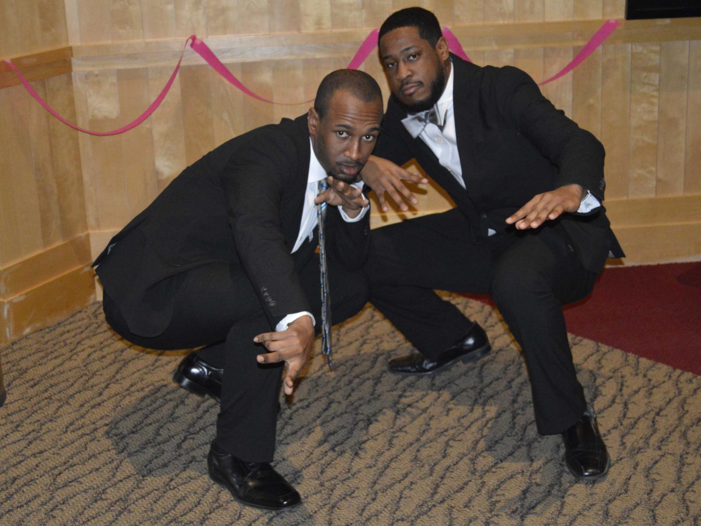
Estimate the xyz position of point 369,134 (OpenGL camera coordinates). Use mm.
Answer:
(54, 368, -2328)

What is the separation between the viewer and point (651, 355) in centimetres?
310

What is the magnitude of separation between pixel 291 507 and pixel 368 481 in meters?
0.25

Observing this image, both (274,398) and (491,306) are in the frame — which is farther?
(491,306)

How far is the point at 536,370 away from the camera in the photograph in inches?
93.0

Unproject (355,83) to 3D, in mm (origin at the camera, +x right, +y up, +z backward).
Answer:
(15, 506, -2297)

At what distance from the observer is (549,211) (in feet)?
6.80

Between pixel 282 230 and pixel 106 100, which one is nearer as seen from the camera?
pixel 282 230

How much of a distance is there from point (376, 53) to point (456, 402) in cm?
172

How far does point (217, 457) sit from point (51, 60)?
6.50ft

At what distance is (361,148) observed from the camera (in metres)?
2.34

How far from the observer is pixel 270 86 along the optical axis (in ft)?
12.2

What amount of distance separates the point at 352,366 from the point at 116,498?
42.3 inches

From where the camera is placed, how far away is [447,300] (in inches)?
136

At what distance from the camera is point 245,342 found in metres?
2.23

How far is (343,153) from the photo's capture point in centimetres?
233

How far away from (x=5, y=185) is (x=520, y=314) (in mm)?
2135

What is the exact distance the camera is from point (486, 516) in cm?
217

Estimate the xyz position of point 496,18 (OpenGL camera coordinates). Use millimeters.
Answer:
(670, 1120, -3734)

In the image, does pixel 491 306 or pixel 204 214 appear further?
pixel 491 306

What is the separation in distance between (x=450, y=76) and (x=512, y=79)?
0.74 ft
